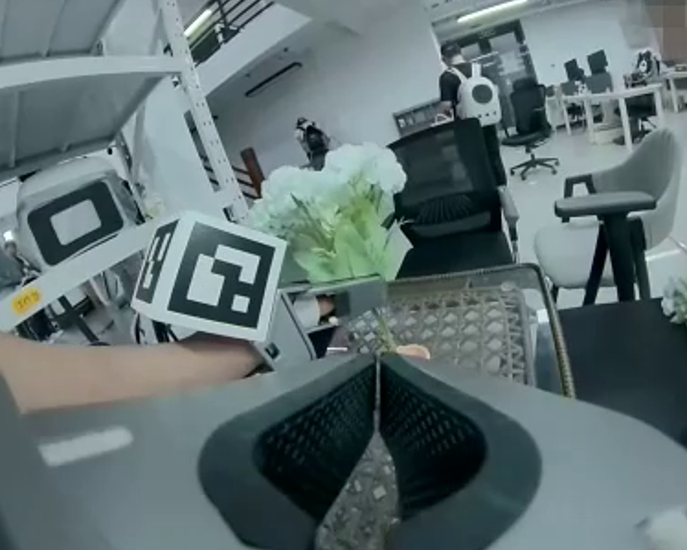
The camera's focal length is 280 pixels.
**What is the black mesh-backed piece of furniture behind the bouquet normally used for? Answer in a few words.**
Sitting on

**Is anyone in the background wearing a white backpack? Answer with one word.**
Yes

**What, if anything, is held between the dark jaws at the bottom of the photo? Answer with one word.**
Nothing

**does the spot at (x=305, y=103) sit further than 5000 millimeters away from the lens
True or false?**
false

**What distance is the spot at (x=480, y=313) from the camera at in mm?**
507

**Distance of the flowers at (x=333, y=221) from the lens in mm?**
242

